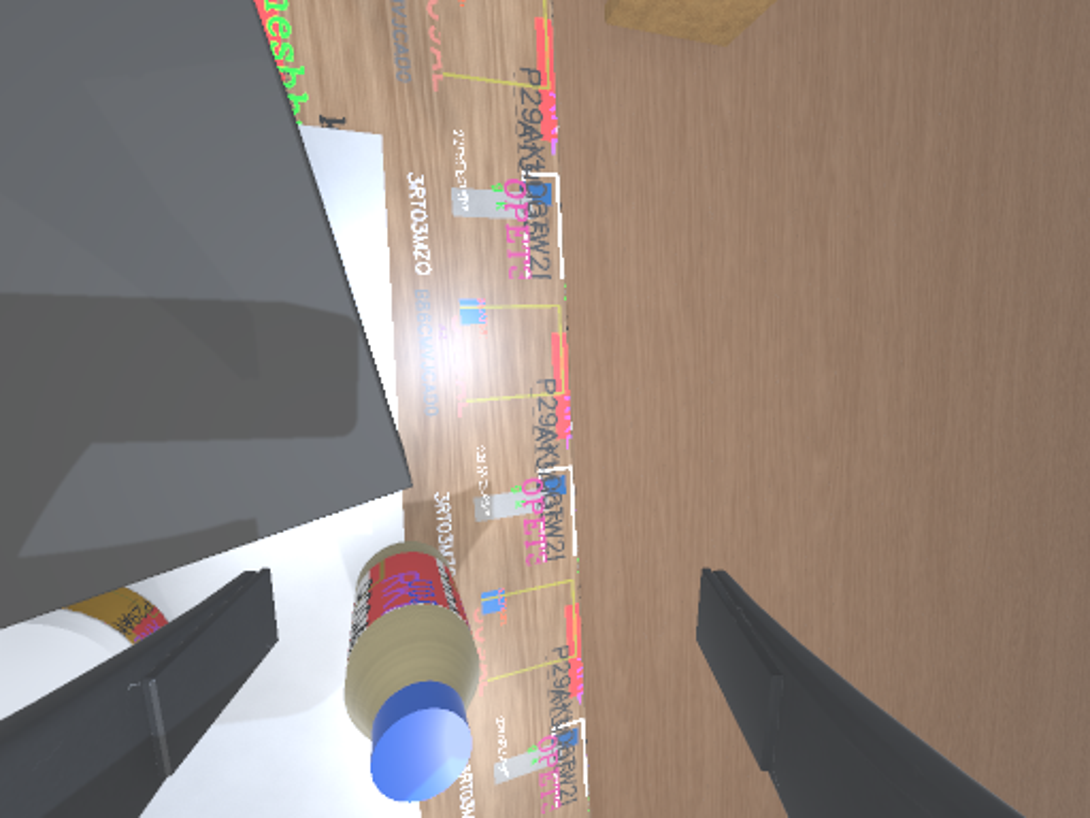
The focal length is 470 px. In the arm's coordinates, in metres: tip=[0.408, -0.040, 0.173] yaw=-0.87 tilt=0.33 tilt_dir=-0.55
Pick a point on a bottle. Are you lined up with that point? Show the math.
Bottle: pixel (411, 672)
Spot straight below the gripper: (426, 461)
Gap right in the picture ≈ -0.014 m
Gap up in the picture ≈ -0.051 m
Picture right, in the arm's axes = (cos(yaw), sin(yaw)) = (cos(-0.87), sin(-0.87)) = (0.645, -0.764)
Picture up, in the arm's axes = (-sin(yaw), cos(yaw)) = (0.764, 0.645)
Move = gap right · picture right + gap up · picture up = -0.014 · (0.645, -0.764) + (-0.051) · (0.764, 0.645) = (-0.048, -0.022) m
Target = tip + move = (0.408, -0.040) + (-0.048, -0.022) = (0.360, -0.062) m
Length of the move = √((-0.048)² + (-0.022)²) = 0.053 m
Lined up (within 0.02 m)? 0.053 ≥ 0.02, so no
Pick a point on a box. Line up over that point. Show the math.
Box: pixel (167, 303)
Spot straight below the gripper: (426, 461)
Gap right in the picture ≈ -0.083 m
Gap up in the picture ≈ 0.070 m
Picture right, in the arm's axes = (cos(yaw), sin(yaw)) = (cos(-0.87), sin(-0.87)) = (0.645, -0.764)
Picture up, in the arm's axes = (-sin(yaw), cos(yaw)) = (0.764, 0.645)
Move = gap right · picture right + gap up · picture up = -0.083 · (0.645, -0.764) + 0.070 · (0.764, 0.645) = (0.000, 0.109) m
Target = tip + move = (0.408, -0.040) + (0.000, 0.109) = (0.408, 0.069) m
Length of the move = √(0.000² + 0.109²) = 0.109 m
Lined up to begin with (within 0.02 m)? 0.109 ≥ 0.02, so no
